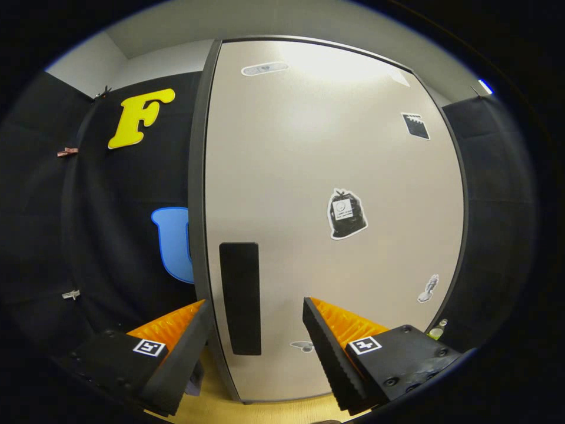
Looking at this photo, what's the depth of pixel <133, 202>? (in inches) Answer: 19.4
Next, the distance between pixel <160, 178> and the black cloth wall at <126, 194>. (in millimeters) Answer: 147
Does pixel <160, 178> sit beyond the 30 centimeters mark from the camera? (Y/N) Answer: Y
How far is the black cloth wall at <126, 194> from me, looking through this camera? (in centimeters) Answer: 48.5
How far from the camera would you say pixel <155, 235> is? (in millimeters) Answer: 504
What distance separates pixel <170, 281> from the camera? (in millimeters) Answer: 509
